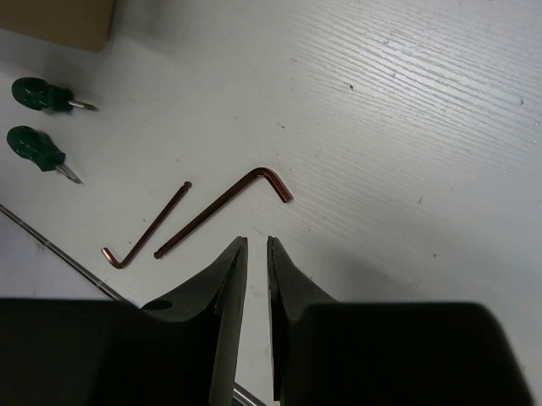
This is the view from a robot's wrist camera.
To set a cup at the far right of the pair in the image, next to which object should it go, the hex key at x=260, y=172 or the green handle at x=30, y=144?
=> the hex key
Does nudging the green handle at x=30, y=144 on its left side, as the camera sees it, move it farther or closer, relative to the hex key at x=260, y=172?
=> closer
